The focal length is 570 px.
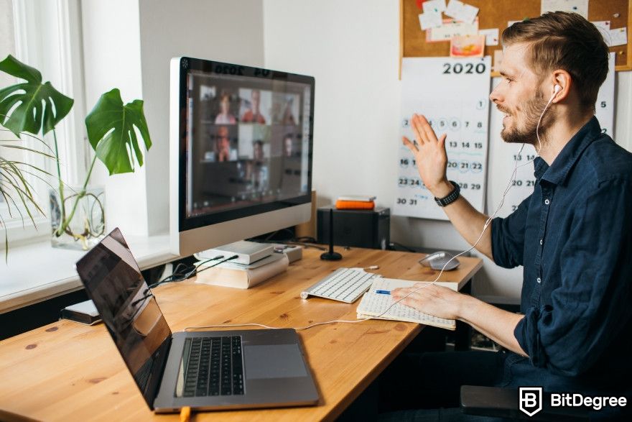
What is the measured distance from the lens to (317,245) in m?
2.23

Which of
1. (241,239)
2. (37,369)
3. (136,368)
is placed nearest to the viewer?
(136,368)

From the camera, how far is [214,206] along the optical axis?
1.55 m

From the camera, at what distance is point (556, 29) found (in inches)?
51.3

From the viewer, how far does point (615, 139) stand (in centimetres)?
207

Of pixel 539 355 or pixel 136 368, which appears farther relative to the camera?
pixel 539 355

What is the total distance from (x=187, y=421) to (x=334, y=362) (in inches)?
12.9

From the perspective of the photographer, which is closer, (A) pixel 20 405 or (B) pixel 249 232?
(A) pixel 20 405

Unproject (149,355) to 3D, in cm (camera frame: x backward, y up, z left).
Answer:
(-102, -26, 30)

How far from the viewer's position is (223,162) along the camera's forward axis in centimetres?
160

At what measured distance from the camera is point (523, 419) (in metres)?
1.02

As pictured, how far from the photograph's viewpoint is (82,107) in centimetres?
204

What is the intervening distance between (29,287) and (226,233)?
508 millimetres

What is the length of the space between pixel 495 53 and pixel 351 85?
0.61 meters

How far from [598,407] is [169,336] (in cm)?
89

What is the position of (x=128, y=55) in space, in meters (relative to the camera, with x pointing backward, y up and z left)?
(-1.97, 0.53, 0.64)

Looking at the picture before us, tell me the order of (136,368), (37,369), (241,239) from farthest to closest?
(241,239) > (37,369) > (136,368)

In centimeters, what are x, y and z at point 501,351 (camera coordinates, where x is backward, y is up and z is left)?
(-156, -38, -51)

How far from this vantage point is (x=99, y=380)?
1.05m

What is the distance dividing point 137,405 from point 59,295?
0.71m

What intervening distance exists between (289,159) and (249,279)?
46 cm

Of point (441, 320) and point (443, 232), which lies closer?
point (441, 320)

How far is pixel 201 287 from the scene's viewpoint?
5.39 feet
